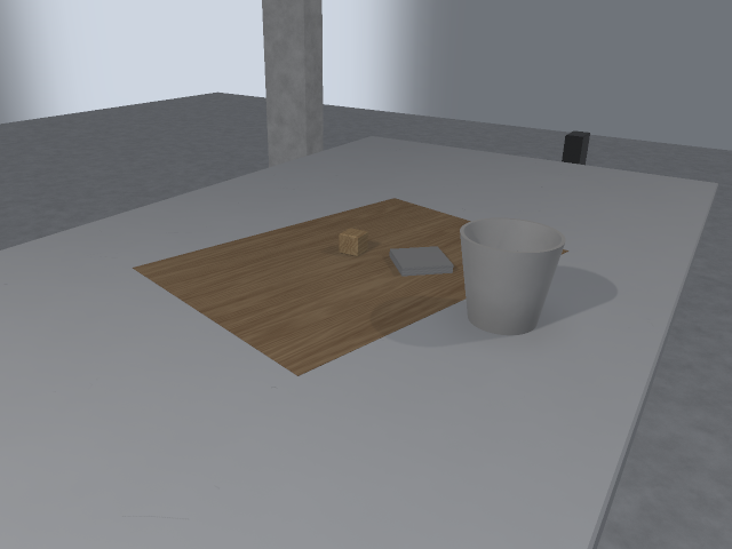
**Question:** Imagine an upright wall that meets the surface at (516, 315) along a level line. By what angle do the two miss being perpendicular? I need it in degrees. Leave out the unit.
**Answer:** 81

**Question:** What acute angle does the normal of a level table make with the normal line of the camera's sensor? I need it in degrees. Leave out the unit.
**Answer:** 67

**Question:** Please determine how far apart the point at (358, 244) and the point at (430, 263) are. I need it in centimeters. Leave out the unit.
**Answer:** 8

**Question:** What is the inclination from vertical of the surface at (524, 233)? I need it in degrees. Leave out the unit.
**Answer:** 10

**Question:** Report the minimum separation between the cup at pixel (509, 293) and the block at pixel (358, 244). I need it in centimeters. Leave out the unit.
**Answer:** 15

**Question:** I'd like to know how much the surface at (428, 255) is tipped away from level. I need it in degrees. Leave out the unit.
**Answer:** 0

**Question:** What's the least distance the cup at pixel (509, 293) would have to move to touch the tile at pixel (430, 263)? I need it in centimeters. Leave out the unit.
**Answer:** 7

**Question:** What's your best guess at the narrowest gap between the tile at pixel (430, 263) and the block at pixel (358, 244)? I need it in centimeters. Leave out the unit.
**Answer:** 3

